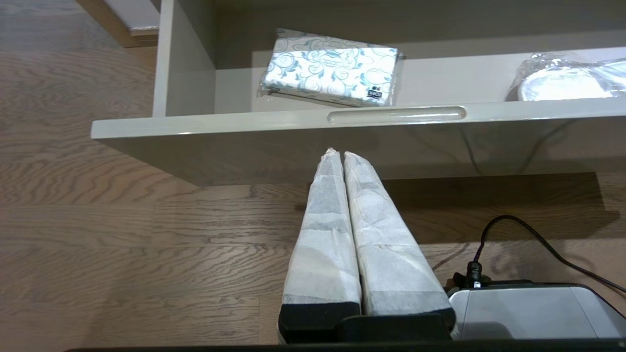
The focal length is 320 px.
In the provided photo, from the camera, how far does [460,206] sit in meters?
0.860

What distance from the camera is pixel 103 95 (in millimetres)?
992

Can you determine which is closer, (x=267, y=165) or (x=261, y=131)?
(x=261, y=131)

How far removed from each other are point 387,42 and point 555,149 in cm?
30.3

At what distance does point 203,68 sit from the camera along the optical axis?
479 millimetres

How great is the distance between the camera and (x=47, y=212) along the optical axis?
3.006ft

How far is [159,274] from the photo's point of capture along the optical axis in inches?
33.84

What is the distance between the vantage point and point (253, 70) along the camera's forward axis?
21.07 inches

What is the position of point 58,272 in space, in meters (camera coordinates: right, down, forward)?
(-0.703, 0.252, 0.876)

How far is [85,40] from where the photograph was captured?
1044mm

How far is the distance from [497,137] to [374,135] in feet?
0.419

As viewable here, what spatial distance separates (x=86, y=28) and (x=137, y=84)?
29.7 cm

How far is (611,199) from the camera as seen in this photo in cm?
84.0

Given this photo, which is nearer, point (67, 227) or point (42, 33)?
point (67, 227)

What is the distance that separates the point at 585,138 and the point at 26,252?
4.123 ft

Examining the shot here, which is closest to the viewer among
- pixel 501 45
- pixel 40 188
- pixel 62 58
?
pixel 501 45

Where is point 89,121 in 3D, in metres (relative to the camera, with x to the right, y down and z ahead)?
(-0.684, -0.185, 0.969)

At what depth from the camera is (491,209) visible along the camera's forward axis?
0.853 meters

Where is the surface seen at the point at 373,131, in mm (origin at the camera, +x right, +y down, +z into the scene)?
(58, -47, 297)

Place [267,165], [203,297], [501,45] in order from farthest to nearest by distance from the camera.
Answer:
[203,297] > [501,45] > [267,165]

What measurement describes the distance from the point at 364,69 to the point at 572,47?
354 mm

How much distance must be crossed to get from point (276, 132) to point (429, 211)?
0.680 metres

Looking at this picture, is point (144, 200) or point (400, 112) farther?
point (144, 200)
